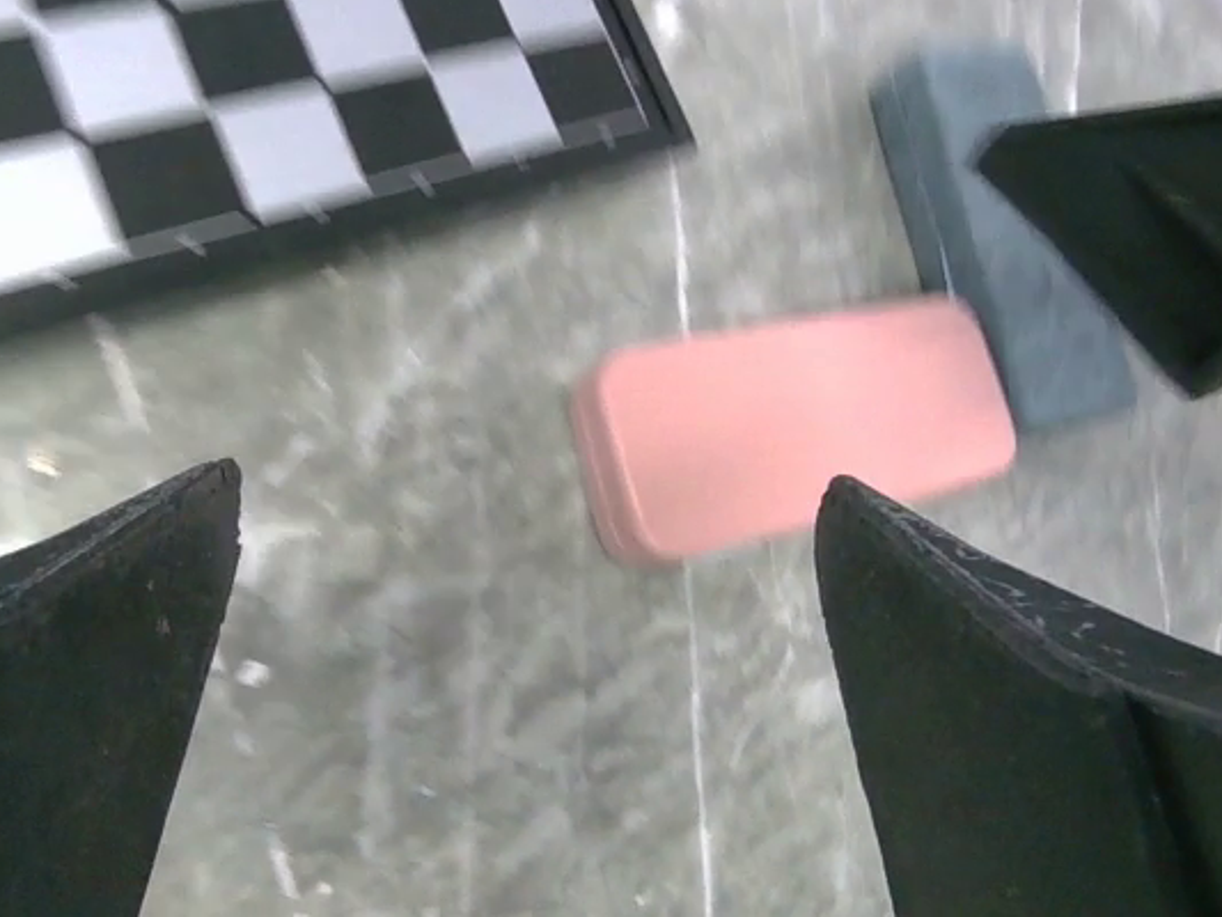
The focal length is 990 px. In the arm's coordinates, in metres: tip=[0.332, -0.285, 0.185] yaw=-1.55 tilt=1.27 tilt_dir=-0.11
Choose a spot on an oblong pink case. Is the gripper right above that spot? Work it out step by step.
Oblong pink case: at (727, 418)
Going straight down, the gripper lands at: (328, 609)
Gap right in the picture ≈ 0.115 m
Gap up in the picture ≈ 0.062 m
Picture right, in the arm's axes = (cos(yaw), sin(yaw)) = (cos(-1.55), sin(-1.55)) = (0.021, -1.000)
Picture up, in the arm's axes = (-sin(yaw), cos(yaw)) = (1.000, 0.021)
Move = gap right × picture right + gap up × picture up = 0.115 × (0.021, -1.000) + 0.062 × (1.000, 0.021) = (0.064, -0.114) m
Target = tip + move = (0.332, -0.285) + (0.064, -0.114) = (0.396, -0.399) m
Distance to move = √(0.064² + (-0.114)²) = 0.131 m
Lined up (within 0.02 m)? 0.131 ≥ 0.02, so no
